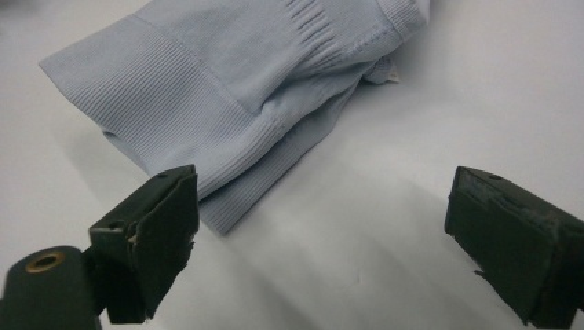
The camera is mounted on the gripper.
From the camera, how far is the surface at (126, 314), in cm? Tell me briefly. Around 6.5 centimeters.
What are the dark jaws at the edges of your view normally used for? Gripping and holding objects
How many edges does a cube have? 12 edges
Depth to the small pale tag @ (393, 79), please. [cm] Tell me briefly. Depth: 18.5 centimeters.
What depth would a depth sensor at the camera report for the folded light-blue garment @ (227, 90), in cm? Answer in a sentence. That's 14.4 centimeters.
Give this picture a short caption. Pale blue knit fabric between gripper jaws
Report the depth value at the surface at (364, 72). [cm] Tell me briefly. Somewhere near 15.8 centimeters.
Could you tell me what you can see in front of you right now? I can see a crumpled light-blue ribbed knit item lying on a plain white surface, with my dark gripper jaws open on either side of the view.
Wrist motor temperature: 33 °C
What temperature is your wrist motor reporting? 33 °C
